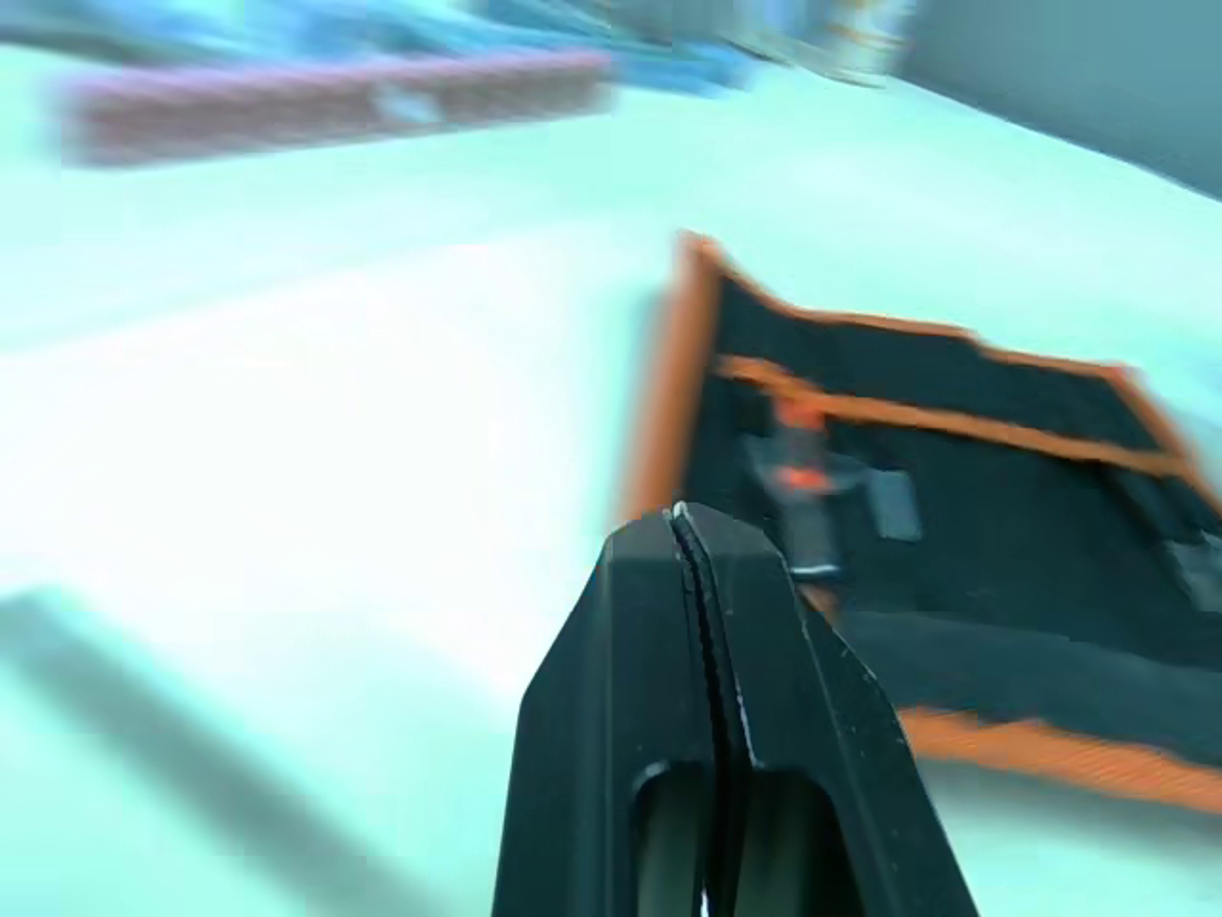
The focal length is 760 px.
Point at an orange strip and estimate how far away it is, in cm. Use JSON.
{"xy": [854, 409], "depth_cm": 23.4}
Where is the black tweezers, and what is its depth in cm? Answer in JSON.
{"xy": [715, 765], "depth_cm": 5.8}
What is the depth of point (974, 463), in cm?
22.6
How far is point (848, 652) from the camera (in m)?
0.07
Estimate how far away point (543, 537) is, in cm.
17.5
